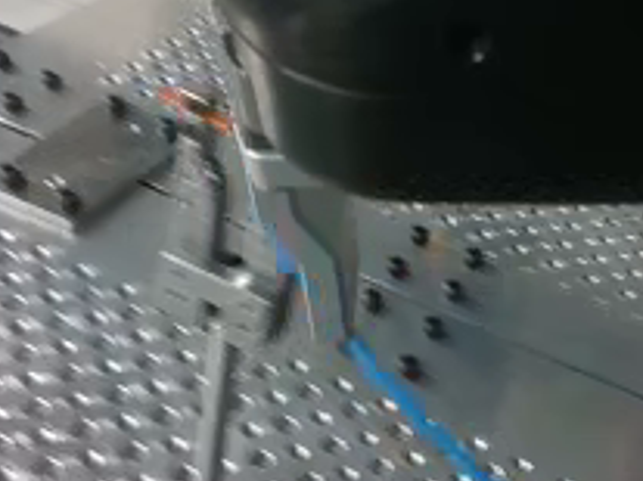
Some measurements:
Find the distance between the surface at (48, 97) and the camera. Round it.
0.52 m
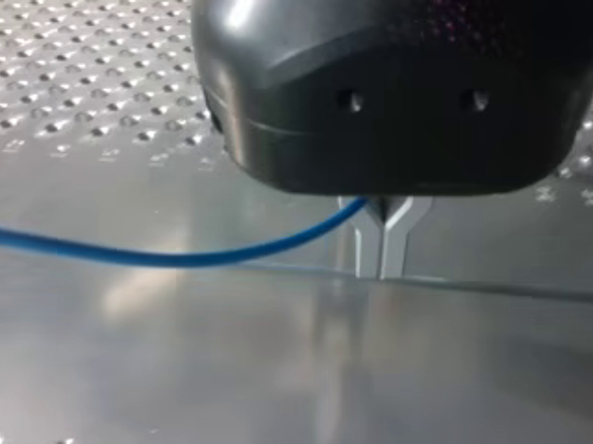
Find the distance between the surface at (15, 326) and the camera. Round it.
0.18 m
